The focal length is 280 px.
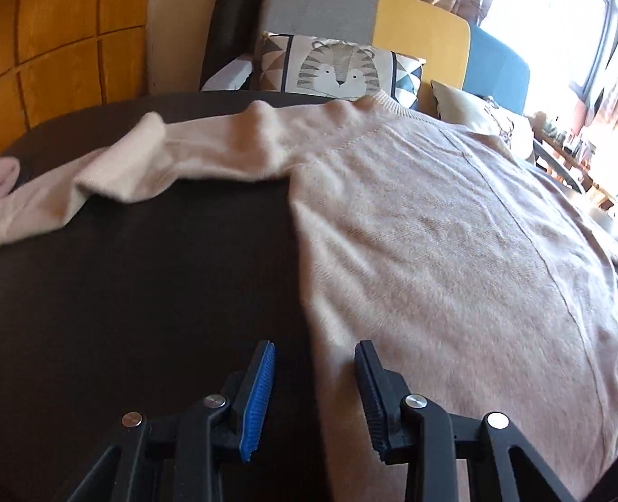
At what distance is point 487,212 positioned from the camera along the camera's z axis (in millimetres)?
225

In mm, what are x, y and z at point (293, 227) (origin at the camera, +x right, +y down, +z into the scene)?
(-10, -15, 182)

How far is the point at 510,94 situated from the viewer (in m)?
0.823

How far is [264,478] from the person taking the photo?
84 mm

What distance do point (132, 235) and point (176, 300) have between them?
6.7 cm

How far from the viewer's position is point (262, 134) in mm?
244

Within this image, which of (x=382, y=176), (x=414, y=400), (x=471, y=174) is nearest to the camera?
(x=414, y=400)

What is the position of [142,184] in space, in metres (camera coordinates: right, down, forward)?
(-0.133, -0.055, 0.193)

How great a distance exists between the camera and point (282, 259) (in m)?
0.166

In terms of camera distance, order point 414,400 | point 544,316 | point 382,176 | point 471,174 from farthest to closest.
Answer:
1. point 471,174
2. point 382,176
3. point 544,316
4. point 414,400

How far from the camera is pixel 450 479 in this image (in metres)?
0.041

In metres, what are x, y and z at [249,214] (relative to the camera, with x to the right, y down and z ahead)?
(-0.041, -0.025, 0.190)

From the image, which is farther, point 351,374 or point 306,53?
point 306,53

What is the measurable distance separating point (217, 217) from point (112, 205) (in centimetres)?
9.4

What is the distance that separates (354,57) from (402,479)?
3.040ft

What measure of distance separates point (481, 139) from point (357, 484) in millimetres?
505

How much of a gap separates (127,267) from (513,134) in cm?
116.7

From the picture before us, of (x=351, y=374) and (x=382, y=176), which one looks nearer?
(x=351, y=374)

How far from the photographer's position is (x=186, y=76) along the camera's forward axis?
100.2cm

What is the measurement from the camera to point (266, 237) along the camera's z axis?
0.579 ft

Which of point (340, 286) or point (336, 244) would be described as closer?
point (340, 286)

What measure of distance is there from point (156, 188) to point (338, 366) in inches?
7.35

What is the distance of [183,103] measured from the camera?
14.05 inches
